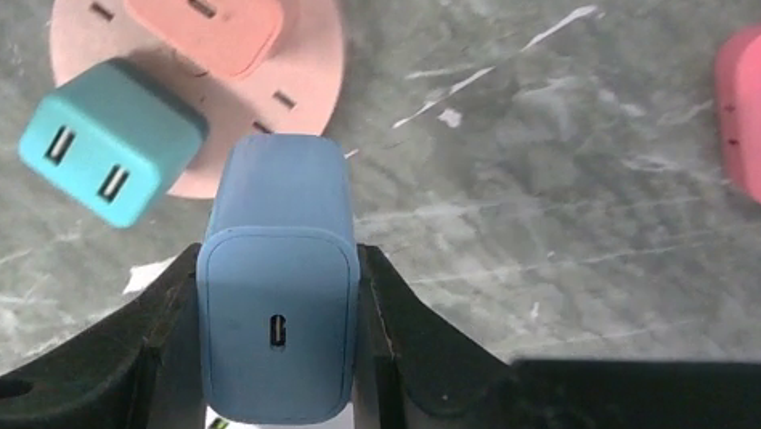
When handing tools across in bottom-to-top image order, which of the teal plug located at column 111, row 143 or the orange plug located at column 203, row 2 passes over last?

The orange plug.

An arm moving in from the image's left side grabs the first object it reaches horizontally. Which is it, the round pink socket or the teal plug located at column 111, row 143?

The teal plug.

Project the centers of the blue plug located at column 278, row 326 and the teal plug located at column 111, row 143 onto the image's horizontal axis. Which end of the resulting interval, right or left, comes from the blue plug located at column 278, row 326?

Right.

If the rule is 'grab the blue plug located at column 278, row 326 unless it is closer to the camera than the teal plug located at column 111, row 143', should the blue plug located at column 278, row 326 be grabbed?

No.

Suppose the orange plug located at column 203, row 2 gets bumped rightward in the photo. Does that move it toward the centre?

Yes.

